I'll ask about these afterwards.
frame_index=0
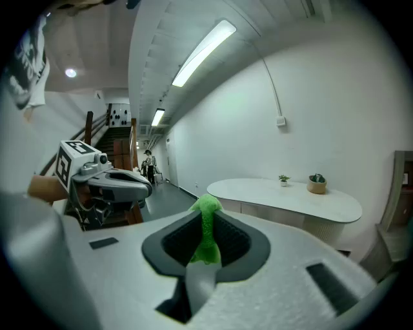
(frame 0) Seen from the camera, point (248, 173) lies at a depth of 115.8 cm.
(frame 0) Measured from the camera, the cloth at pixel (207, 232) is 9.6 cm away.
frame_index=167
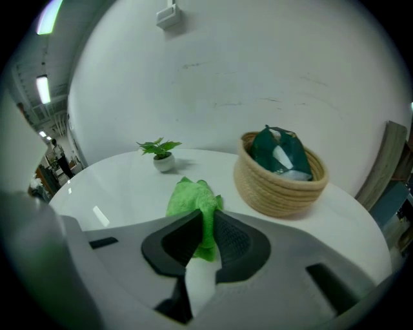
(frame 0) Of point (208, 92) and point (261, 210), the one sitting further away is point (208, 92).
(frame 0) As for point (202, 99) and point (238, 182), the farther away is point (202, 99).
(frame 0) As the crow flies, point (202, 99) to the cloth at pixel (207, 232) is 213.8 cm.
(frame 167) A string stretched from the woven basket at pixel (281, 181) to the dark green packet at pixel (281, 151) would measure 8.2 cm.
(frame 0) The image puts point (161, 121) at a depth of 343.3 cm.
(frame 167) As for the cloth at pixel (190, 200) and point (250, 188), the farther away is point (250, 188).
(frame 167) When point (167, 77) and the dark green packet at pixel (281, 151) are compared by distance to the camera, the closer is the dark green packet at pixel (281, 151).
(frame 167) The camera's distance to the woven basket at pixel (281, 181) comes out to 8.9 cm.
